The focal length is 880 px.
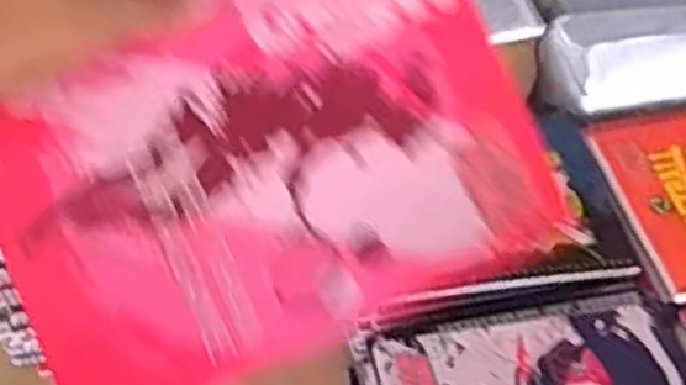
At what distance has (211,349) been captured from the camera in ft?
1.00

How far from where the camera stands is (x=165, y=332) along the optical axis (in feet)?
1.00

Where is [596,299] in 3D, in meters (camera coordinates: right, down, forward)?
(0.174, 0.076, 0.666)

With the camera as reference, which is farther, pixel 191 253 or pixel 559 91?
pixel 559 91

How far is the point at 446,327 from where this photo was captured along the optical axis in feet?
2.09

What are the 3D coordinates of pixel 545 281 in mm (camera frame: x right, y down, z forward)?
(142, 65, 672)

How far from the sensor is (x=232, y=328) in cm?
30.8

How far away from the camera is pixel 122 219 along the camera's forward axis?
308 millimetres

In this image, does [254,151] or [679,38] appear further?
[679,38]

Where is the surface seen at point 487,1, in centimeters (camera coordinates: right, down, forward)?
(12.5, -17.1, 83.2)

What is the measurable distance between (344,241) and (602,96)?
51.4cm

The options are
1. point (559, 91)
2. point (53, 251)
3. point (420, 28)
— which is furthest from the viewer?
point (559, 91)

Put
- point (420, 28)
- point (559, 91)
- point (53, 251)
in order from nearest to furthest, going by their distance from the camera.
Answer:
point (53, 251) → point (420, 28) → point (559, 91)

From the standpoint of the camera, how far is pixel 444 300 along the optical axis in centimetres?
64.8

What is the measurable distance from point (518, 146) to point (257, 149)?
96 mm

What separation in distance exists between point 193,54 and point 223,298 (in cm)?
8.9

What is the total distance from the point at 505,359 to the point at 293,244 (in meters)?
0.35

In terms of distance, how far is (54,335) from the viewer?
0.30 metres

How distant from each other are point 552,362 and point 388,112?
1.154 feet

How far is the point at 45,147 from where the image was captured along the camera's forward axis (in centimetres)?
30.6

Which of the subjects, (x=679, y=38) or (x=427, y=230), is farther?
(x=679, y=38)

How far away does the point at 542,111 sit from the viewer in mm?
786

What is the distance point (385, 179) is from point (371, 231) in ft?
0.06
